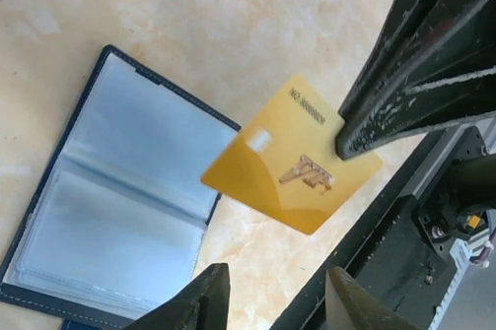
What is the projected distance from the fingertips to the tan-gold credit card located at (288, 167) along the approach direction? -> Approximately 0.051 metres.
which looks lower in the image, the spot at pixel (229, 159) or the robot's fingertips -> The robot's fingertips.
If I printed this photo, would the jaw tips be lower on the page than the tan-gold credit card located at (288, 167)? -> Yes.
